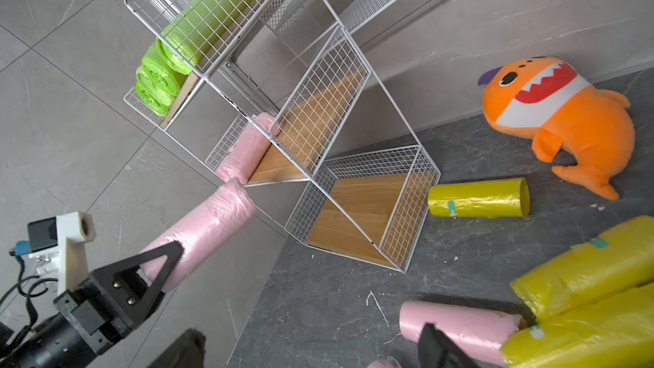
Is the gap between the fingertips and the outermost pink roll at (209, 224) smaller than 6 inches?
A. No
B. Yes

A

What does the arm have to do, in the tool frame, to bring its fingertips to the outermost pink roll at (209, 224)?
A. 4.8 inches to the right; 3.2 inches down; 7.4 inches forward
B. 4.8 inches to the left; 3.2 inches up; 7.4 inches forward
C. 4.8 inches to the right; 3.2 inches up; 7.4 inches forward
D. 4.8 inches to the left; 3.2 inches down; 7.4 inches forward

D

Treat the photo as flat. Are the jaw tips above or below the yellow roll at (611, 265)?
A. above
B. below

B

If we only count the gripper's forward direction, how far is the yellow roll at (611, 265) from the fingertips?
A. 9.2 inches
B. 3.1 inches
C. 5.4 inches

C

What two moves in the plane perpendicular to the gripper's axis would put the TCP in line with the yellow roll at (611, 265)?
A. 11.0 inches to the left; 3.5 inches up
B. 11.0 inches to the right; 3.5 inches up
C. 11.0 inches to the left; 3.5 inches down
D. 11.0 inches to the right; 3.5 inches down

D

